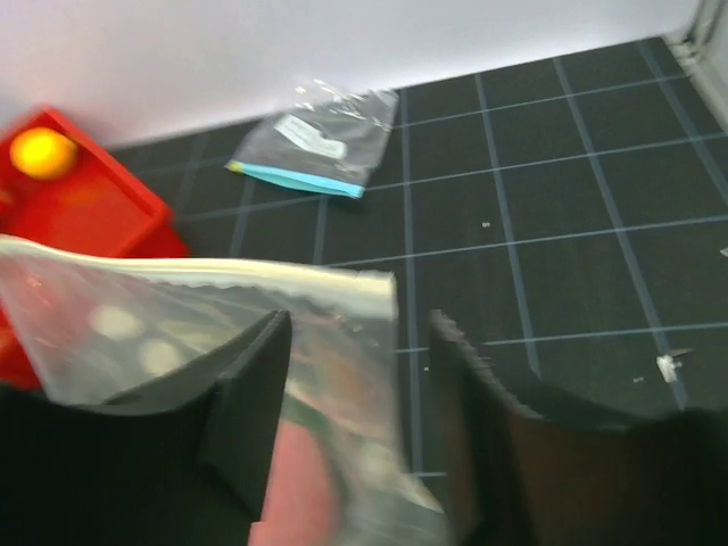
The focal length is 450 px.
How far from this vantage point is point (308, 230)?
0.53m

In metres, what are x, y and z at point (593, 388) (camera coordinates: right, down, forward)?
(0.185, 0.094, 0.359)

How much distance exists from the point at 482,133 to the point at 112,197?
0.53 metres

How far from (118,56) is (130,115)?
0.10 meters

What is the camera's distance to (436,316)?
42.8 centimetres

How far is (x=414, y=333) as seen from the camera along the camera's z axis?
0.42m

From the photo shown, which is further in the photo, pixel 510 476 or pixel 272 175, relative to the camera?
pixel 272 175

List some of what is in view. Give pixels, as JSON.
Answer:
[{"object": "zipper", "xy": [226, 275]}]

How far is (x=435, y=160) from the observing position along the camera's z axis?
0.54 metres

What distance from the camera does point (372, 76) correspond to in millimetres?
652

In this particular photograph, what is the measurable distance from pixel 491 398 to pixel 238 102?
70.9cm

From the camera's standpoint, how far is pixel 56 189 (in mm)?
700

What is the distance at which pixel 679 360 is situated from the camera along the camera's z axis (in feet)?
1.17

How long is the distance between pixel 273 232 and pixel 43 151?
434mm

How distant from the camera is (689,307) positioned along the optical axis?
376mm

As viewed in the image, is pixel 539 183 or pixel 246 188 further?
pixel 246 188

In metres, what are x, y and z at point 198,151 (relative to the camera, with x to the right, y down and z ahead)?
(-0.254, -0.183, 0.672)

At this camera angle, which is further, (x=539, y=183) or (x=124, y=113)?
(x=124, y=113)
